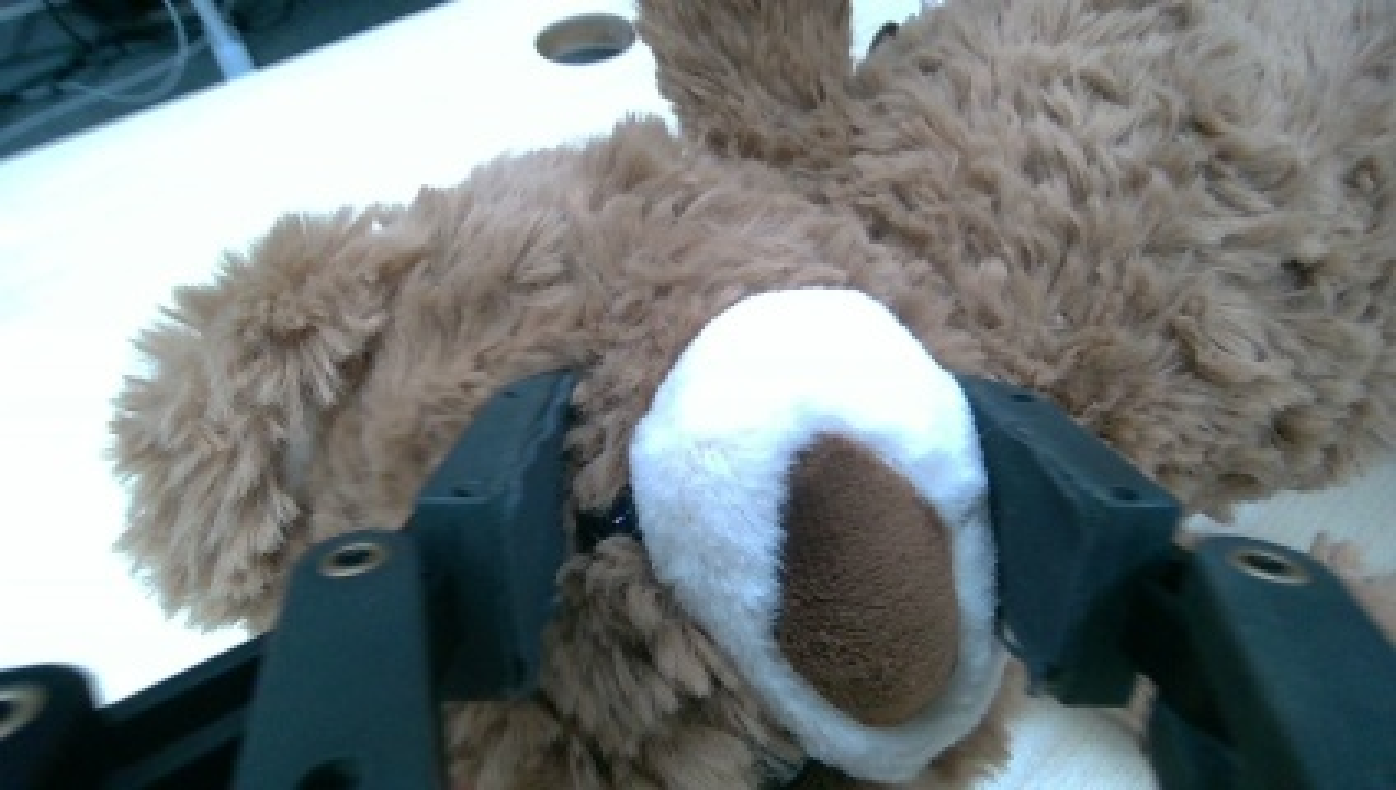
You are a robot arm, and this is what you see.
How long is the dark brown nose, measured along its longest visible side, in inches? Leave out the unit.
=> 1.2
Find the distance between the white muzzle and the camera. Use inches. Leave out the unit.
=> 3.6
